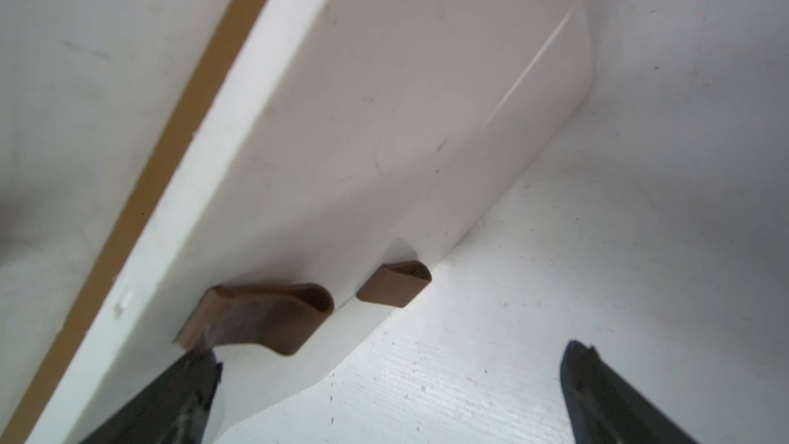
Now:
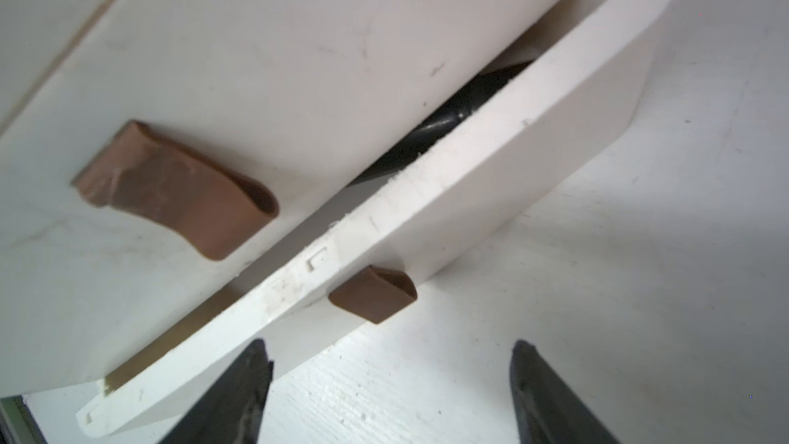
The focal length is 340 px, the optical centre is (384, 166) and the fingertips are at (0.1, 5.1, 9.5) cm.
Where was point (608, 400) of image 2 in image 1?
[626, 332]
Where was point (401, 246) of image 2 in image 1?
[411, 239]
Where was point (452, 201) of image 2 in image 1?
[448, 200]
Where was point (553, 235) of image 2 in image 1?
[553, 198]
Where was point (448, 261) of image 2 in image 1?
[456, 240]
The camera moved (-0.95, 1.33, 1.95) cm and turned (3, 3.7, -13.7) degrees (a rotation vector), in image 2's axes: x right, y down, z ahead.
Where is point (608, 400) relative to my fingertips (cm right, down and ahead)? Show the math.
Match in image 1: (626, 332)
Lens distortion: small
Without the rotation = (626, 332) rotated by (-3, -3.7, 13.7) degrees = (554, 398)
Parallax in x = 554 - 608 = -54 px
Pixels from centre = 554 - 384 = 170 px
Depth = (focal length * move right - pixels from centre * move ahead) / parallax = (340 * (-0.95) - 170 * 1.95) / (-54) = (-323 - 331.5) / (-54) = -654.5 / (-54) = 12.1 cm
Right of the camera: about 8.0 cm
Down from the camera: about 7.8 cm
Offset = (right, down, depth) - fingertips = (8.0, 7.8, 12.1) - (0.1, 5.1, 9.5) = (7.9, 2.7, 2.6) cm
Is that point where the fingertips would close? no
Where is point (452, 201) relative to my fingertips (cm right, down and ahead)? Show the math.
Match in image 1: (448, 200)
Lens distortion: small
Without the rotation = (448, 200) rotated by (-3, -3.7, 13.7) degrees = (414, 229)
Parallax in x = 414 - 452 = -38 px
Pixels from centre = 414 - 384 = 30 px
Depth = (focal length * move right - pixels from centre * move ahead) / parallax = (340 * (-0.95) - 30 * 1.95) / (-38) = (-323 - 58.5) / (-38) = -381.5 / (-38) = 10.0 cm
Right of the camera = (x - centre x) * depth / focal length = (452 - 384) * 10.0 / 340 = 2.0 cm
Down from the camera = (y - centre y) * depth / focal length = (201 - 166) * 10.0 / 340 = 1.0 cm
Offset = (right, down, depth) - fingertips = (2.0, 1.0, 10.0) - (0.1, 5.1, 9.5) = (1.9, -4.1, 0.5) cm
Is that point where the fingertips would close? no
